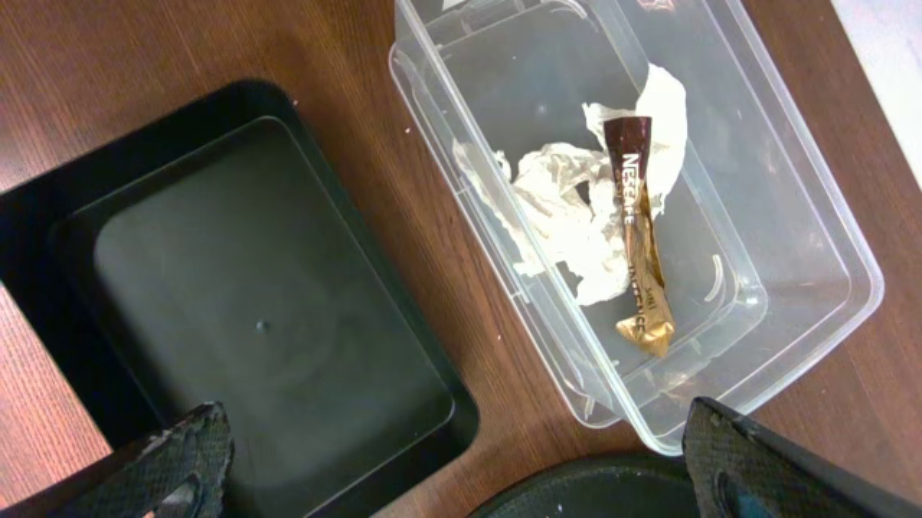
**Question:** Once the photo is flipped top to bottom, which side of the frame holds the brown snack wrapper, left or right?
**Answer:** right

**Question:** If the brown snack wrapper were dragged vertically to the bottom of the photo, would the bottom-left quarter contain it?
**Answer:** no

